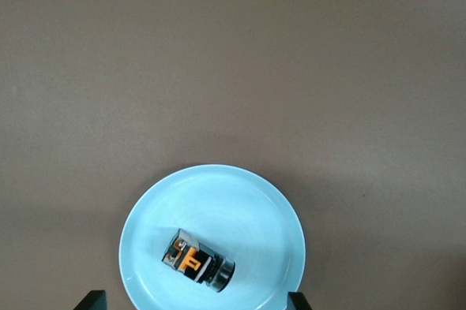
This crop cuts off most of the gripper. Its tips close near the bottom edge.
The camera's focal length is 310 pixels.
Prompt: Which way is the plate located at 237,205 from the hand, and how far along each of the hand's axes?
Response: right: 3.2 cm, up: 3.6 cm and forward: 15.4 cm

Prompt: what's the forward distance to the switch located at 197,261 from the fingertips along the gripper's axis
Response: 12.3 cm

